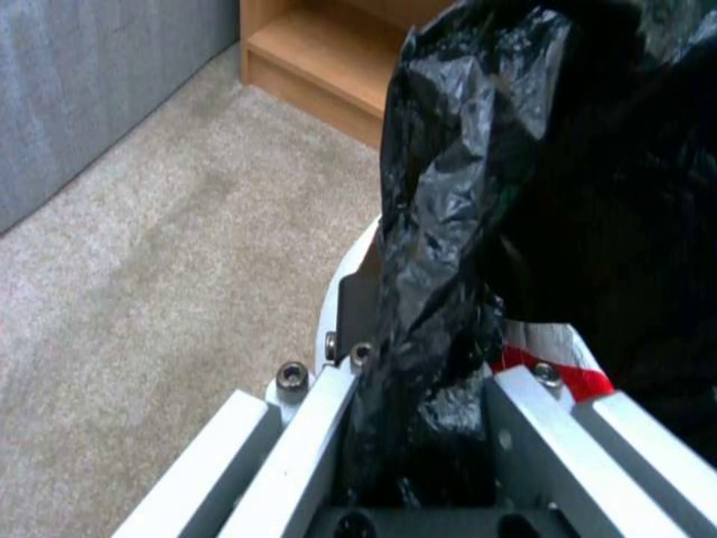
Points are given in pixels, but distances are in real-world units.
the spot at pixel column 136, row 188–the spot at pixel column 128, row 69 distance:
13.5 cm.
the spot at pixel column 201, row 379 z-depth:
39.6 cm.
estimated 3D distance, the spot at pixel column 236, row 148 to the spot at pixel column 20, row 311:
32.5 cm.
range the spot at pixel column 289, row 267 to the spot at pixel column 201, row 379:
15.9 cm.
